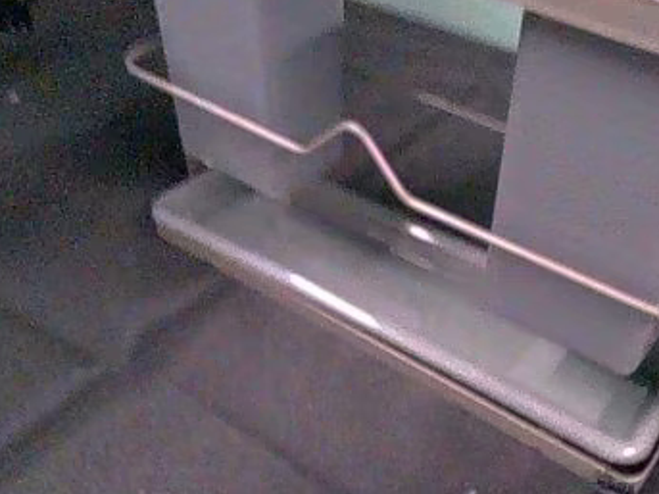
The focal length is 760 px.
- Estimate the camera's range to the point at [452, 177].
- 37.8 cm.
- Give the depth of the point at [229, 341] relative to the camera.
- 30.0 cm.
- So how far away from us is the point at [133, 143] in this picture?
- 39.9 cm.
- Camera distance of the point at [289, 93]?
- 28.1 cm.
